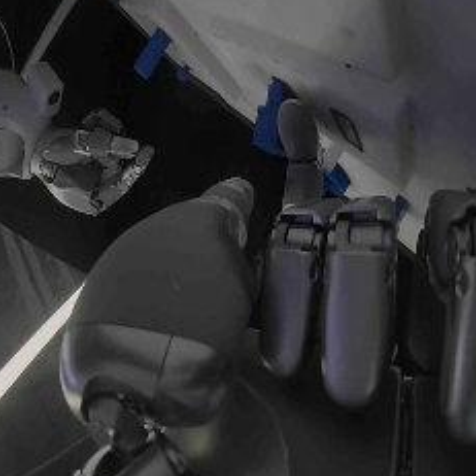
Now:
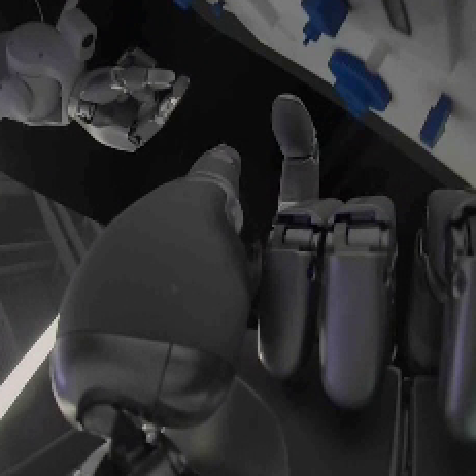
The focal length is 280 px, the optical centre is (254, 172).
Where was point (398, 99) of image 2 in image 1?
[357, 188]
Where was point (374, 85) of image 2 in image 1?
[331, 174]
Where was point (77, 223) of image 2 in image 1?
[41, 259]
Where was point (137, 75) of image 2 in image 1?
[100, 140]
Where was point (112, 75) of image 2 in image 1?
[75, 138]
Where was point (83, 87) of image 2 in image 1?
[46, 146]
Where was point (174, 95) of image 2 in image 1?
[137, 165]
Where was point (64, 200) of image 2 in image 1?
[28, 236]
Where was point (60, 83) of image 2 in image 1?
[23, 138]
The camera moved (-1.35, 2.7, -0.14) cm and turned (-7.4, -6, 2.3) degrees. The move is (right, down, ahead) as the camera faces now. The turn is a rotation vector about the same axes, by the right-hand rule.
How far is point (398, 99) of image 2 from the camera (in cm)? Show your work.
Match in image 1: (357, 188)
Lens distortion: too large to triangulate
Estimated depth ≈ 21.7 cm
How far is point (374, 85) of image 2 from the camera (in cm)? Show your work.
Match in image 1: (331, 174)
Lens distortion: too large to triangulate
Estimated depth ≈ 20.4 cm
